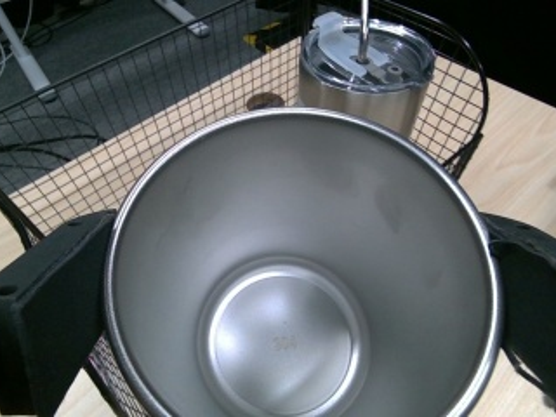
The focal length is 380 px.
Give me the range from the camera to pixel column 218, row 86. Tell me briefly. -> 51.6cm from the camera.
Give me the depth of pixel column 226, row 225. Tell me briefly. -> Roughly 11.1cm.
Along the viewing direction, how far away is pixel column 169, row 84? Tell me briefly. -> Maybe 151.1cm.
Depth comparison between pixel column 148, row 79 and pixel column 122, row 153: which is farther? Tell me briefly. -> Looks like pixel column 148, row 79.
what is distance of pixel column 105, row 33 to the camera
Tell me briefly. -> Roughly 177.5cm from the viewpoint.
